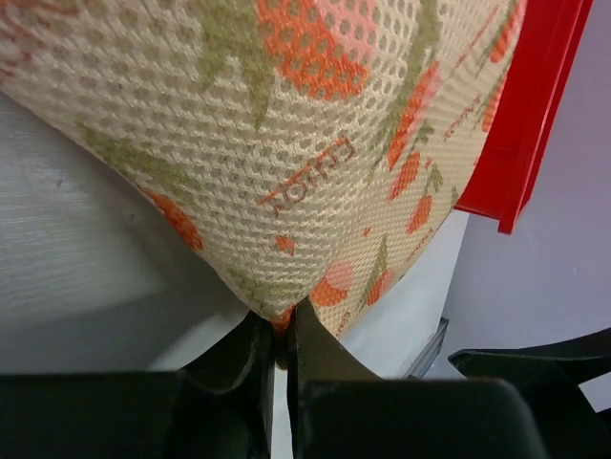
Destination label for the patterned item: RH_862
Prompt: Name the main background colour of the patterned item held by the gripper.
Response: Cream or beige

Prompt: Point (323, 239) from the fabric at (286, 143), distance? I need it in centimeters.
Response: 3.2 cm

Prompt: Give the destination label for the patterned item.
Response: RH_862

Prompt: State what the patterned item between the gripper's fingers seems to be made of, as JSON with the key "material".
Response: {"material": "textured fabric"}

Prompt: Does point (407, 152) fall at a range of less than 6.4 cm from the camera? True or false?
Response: false

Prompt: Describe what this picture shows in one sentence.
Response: A dark gripper is pinching a cream cloth with an orange and green fruit-like print above a pale surface, with a red object at the upper right.

